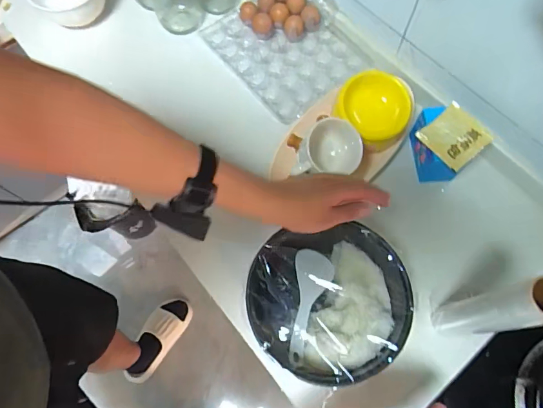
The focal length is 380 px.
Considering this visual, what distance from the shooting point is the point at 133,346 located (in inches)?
44.20

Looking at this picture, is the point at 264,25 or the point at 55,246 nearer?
the point at 264,25

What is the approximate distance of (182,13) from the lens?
829 millimetres

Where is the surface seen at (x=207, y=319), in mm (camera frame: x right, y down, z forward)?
(-224, 403, 1341)

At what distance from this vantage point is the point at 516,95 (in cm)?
63.0

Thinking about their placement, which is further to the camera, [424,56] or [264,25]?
[264,25]

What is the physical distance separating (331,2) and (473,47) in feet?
0.969

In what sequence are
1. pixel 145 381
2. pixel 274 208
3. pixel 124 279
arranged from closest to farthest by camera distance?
1. pixel 274 208
2. pixel 145 381
3. pixel 124 279

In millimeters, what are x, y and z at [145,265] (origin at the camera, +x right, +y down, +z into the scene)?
(-468, 226, 1425)

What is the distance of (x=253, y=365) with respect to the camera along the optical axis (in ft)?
4.232

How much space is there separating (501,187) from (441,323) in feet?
0.974

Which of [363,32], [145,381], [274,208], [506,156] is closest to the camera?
[274,208]

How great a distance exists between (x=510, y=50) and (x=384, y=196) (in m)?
0.318

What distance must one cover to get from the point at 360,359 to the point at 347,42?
616mm

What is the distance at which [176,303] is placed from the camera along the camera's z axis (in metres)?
1.344

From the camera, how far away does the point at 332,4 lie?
779mm

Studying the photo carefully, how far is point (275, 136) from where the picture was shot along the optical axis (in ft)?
2.564

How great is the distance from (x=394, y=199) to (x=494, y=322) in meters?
0.388

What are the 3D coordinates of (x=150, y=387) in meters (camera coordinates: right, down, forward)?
(-0.398, 0.605, 1.263)

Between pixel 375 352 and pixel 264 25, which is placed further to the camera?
pixel 264 25

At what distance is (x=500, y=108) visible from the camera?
2.159 feet

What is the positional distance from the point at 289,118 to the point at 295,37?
7.50 inches

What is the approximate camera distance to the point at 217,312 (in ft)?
4.405
